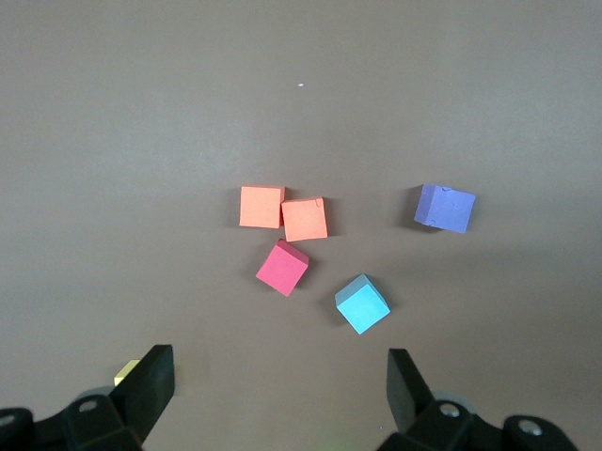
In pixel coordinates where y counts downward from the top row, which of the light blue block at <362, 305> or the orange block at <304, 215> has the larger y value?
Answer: The light blue block.
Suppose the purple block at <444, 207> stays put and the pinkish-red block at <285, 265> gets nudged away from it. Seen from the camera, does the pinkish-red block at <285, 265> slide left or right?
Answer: Left.
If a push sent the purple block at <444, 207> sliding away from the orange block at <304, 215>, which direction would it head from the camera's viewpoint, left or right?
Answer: Right.
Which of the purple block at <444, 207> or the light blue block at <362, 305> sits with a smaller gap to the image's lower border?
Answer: The light blue block.
